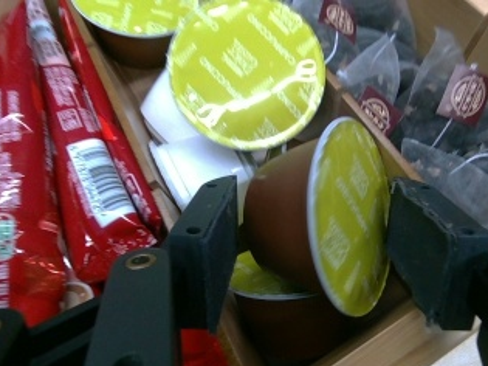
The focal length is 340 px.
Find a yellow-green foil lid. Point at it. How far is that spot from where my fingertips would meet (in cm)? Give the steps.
Where the fingertips would meet: pixel (315, 208), depth ≈ 11.4 cm
Yellow-green foil lid: pixel (247, 65), depth ≈ 11.2 cm
Ahead = object depth - fingertip depth = 11.2 - 11.4 = -0.2 cm
Right of the fingertips ≈ -2.3 cm
Down from the fingertips ≈ -4.8 cm
Total distance = √(ahead² + right² + down²) = √((-0.2)² + (-2.3)² + (-4.8)²) = 5.3 cm
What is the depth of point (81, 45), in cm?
14.4
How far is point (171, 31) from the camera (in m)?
0.15
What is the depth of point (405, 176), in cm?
9.2
